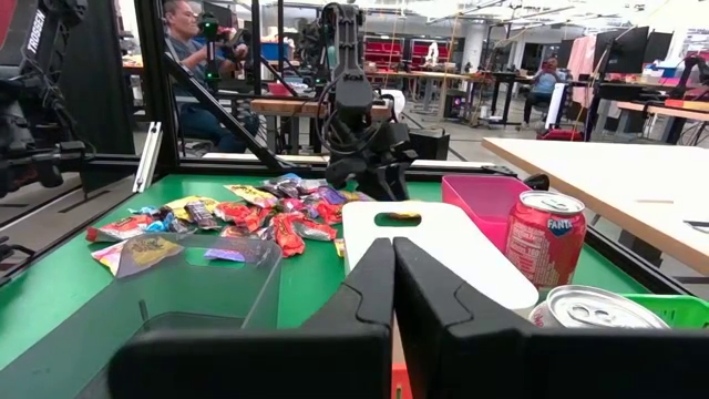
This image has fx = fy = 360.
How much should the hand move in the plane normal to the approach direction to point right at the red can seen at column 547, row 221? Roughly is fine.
right: 16 centimeters / down: 7 centimeters
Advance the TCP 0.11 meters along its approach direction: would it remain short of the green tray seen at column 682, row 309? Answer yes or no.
yes
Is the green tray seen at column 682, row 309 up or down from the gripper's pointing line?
down
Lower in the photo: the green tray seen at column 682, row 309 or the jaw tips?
the green tray seen at column 682, row 309
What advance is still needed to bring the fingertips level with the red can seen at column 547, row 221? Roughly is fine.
19 centimeters
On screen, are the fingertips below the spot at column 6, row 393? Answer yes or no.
no
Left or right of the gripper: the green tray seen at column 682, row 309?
right
